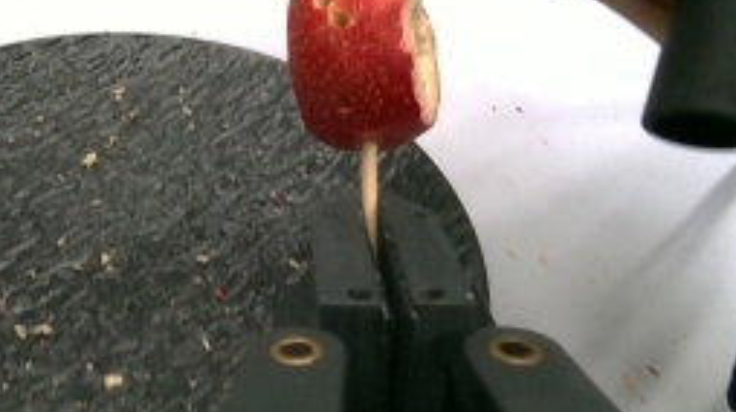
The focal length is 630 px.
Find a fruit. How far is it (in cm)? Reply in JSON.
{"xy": [360, 47], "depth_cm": 8.8}
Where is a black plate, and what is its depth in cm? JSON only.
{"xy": [4, 291], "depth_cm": 17.8}
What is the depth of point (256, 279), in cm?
20.0
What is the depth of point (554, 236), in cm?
25.9
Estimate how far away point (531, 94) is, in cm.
33.8
